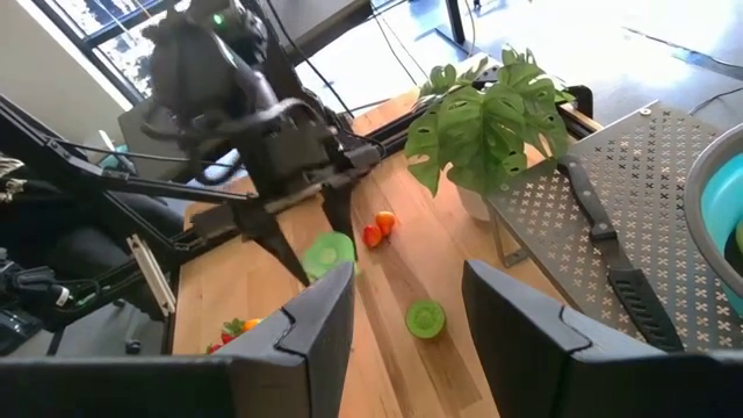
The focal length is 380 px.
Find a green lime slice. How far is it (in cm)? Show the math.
Position in the image: (426, 317)
Endpoints: (406, 319), (445, 319)
Size in pixels = 445 - 406 = 39 px
Actual size ≈ 4.6 cm
Distance = focal length * actual size / size in pixels = 380 * 4.6 / 39 = 44.8 cm
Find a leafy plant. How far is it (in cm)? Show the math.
Position in the image: (473, 131)
Endpoints: (407, 144), (555, 106)
Size in pixels = sqrt((555 - 407)^2 + (144 - 106)^2) = 153 px
Actual size ≈ 16.1 cm
Distance = focal length * actual size / size in pixels = 380 * 16.1 / 153 = 40.0 cm
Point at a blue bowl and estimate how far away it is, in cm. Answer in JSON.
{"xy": [713, 195], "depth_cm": 25.2}
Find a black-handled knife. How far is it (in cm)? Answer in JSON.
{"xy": [628, 280], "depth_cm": 28.6}
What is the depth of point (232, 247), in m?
0.705
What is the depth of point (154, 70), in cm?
27.7
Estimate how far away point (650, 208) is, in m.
0.322
